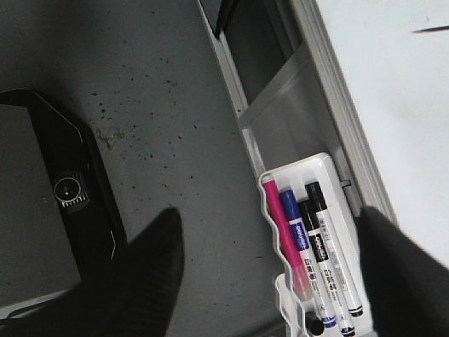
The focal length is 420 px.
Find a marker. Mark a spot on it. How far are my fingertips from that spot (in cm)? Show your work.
Where the fingertips would meet: at (278, 236), depth ≈ 11.7 cm
Marker: at (313, 188), depth ≈ 45.5 cm
Ahead = object depth - fingertip depth = 45.5 - 11.7 = 33.8 cm
Right of the fingertips ≈ 4.0 cm
Down from the fingertips ≈ 3.9 cm
Straight-line distance = sqrt(ahead^2 + right^2 + down^2) = sqrt(33.8^2 + 4.0^2 + 3.9^2) = 34.3 cm
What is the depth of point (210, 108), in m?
1.14
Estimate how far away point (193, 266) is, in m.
1.04
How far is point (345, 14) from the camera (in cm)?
31.0
